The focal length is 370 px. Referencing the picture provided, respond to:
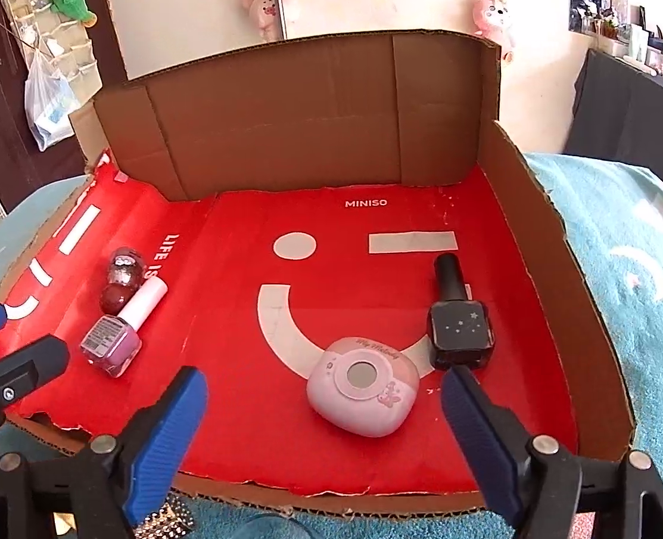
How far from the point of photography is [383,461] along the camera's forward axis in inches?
6.06

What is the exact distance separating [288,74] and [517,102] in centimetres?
129.1

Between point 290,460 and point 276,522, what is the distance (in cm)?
3.2

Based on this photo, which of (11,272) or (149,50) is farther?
(149,50)

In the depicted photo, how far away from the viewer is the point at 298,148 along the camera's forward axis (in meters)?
0.30

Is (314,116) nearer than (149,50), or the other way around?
(314,116)

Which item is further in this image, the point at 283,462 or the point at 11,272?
the point at 11,272

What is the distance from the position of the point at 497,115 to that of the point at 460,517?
254 millimetres

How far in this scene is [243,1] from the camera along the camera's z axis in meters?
1.00

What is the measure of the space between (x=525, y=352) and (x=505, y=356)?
0.01 metres

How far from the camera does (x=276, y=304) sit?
0.761 ft

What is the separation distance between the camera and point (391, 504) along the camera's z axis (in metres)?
0.12

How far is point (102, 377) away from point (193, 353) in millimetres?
71

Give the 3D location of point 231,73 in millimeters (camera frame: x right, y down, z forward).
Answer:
(-79, -158, 255)

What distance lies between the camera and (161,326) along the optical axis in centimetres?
22.7

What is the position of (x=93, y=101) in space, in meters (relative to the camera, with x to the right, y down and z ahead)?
(-0.229, -0.164, 0.272)

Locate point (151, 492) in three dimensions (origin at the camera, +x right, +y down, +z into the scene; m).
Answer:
(-0.040, 0.050, 0.064)

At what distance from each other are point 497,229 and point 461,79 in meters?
0.12

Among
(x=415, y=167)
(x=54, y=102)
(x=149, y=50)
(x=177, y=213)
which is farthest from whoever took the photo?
(x=149, y=50)

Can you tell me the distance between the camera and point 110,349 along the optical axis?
0.634 feet

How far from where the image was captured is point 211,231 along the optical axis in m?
0.30

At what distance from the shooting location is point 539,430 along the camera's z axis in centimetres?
14.1

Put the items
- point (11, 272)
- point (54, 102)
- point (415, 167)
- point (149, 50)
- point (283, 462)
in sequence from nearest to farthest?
point (283, 462)
point (11, 272)
point (415, 167)
point (54, 102)
point (149, 50)
